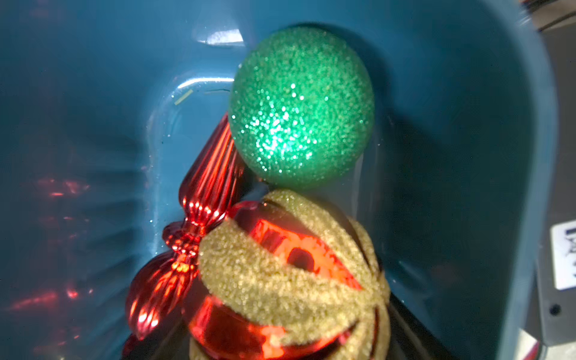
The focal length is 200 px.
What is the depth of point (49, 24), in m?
0.062
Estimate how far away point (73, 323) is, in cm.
8.8
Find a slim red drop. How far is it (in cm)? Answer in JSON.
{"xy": [205, 193], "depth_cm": 9.5}
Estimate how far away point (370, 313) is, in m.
0.060
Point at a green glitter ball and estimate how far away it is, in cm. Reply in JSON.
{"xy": [301, 106], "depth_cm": 7.1}
